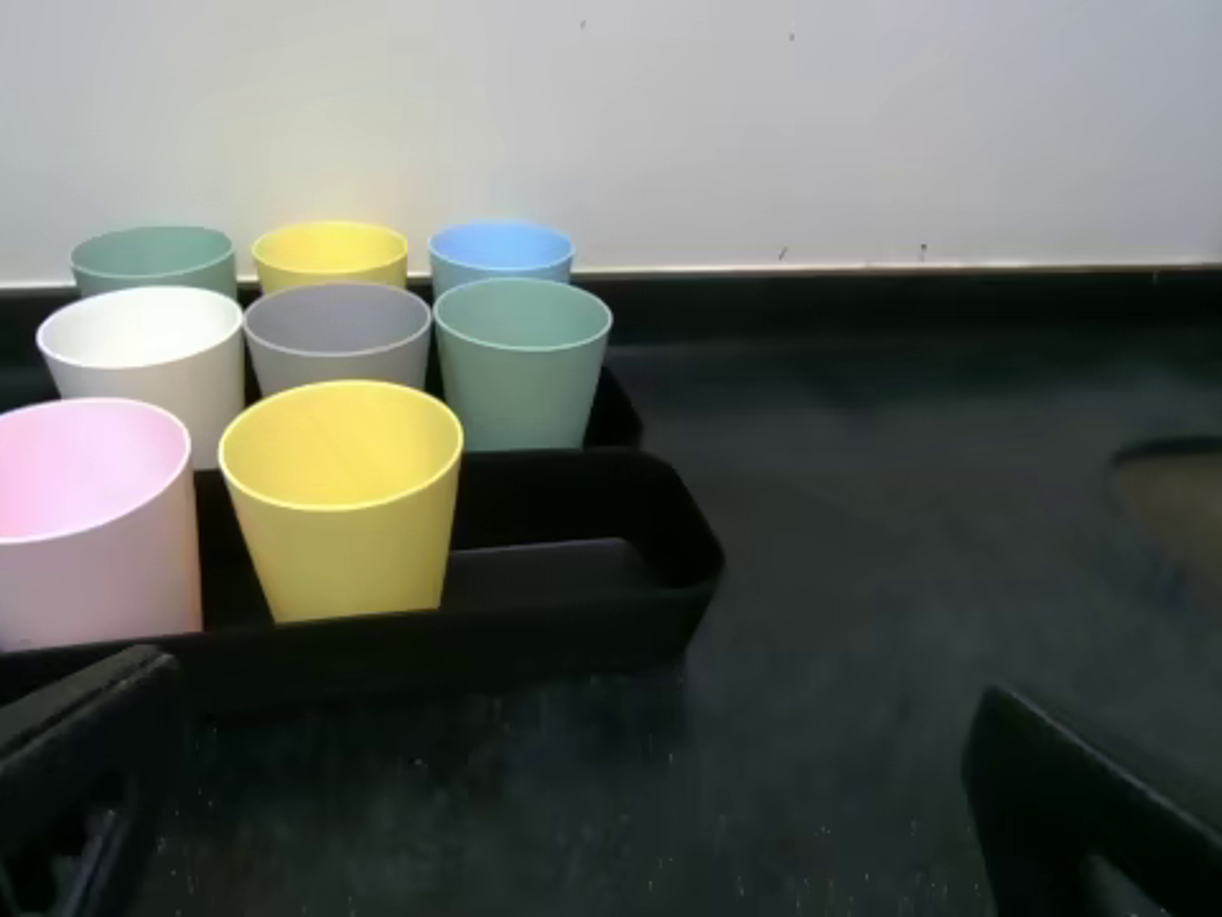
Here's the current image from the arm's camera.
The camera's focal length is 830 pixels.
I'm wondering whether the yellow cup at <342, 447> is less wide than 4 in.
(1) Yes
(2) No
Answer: (1) Yes
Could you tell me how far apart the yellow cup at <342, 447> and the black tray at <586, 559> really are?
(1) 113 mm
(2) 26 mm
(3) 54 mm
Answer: (1) 113 mm
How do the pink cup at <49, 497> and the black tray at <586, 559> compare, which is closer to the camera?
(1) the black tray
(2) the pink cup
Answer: (2) the pink cup
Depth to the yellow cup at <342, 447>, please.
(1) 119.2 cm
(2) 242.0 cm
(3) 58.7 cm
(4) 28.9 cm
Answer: (4) 28.9 cm
